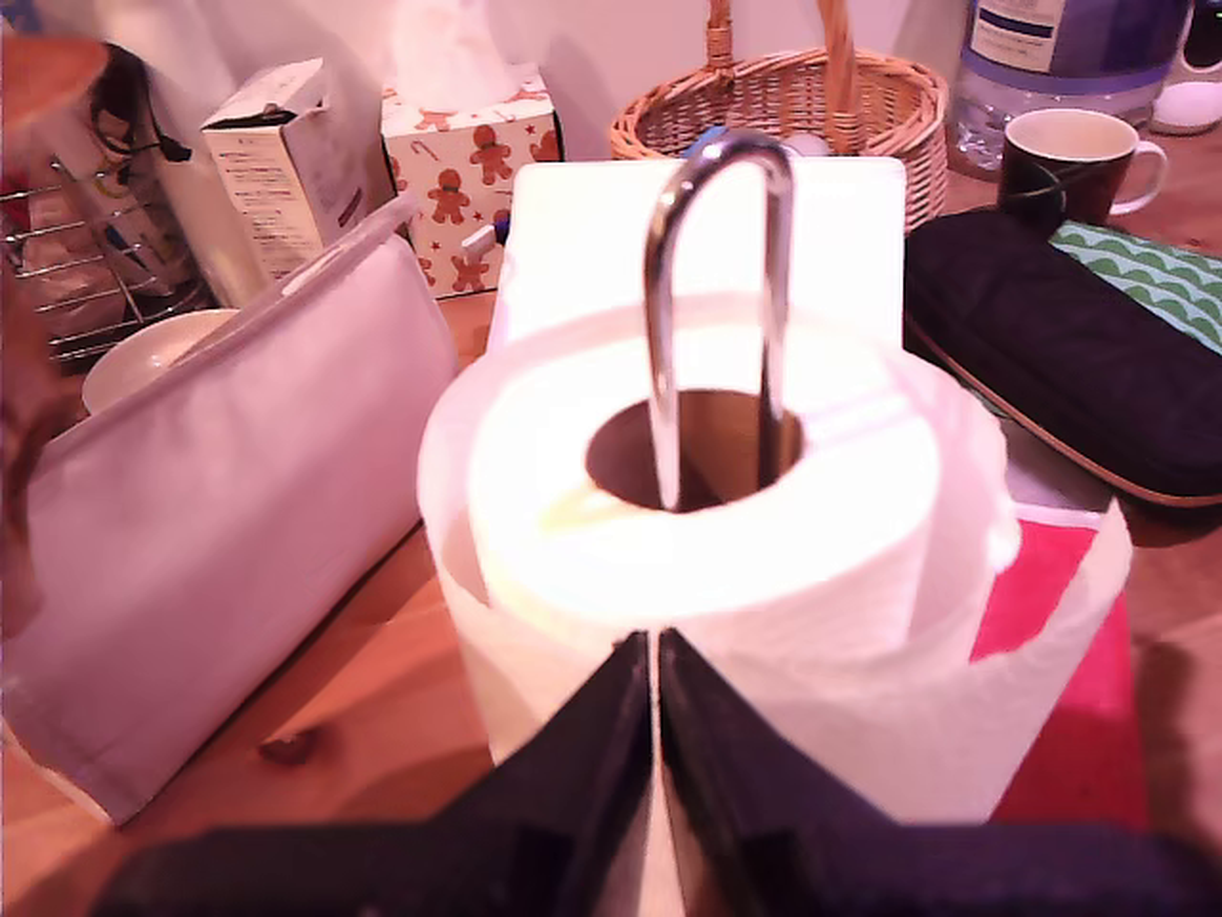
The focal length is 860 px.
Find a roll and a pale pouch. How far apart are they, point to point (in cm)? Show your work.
Roll: pixel (802, 556), depth ≈ 15.0 cm
Pale pouch: pixel (212, 497), depth ≈ 35.5 cm
Difference across the image ≈ 19.9 cm
Depth difference = 35.5 - 15.0 = 20.5 cm
Straight-line distance = √(difference across the image² + depth difference²) = √(19.9² + 20.5²) = 28.6 cm
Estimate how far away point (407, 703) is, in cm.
38.6
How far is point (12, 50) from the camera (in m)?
0.472
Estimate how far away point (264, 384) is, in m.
0.377
